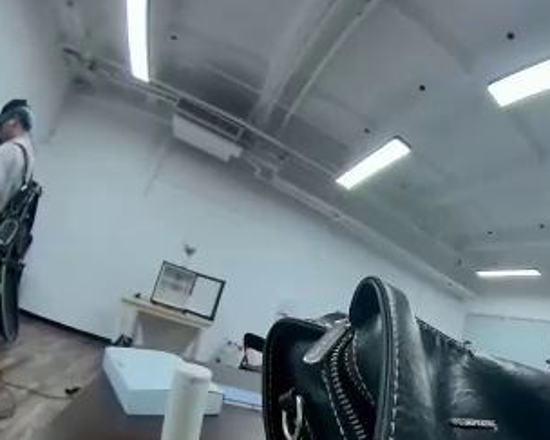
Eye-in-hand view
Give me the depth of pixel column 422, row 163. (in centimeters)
371

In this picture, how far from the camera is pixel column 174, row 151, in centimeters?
445

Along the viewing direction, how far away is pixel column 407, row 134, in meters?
3.40

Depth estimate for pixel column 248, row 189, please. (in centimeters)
457

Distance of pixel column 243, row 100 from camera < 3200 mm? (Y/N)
N

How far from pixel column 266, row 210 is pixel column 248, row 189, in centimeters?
43

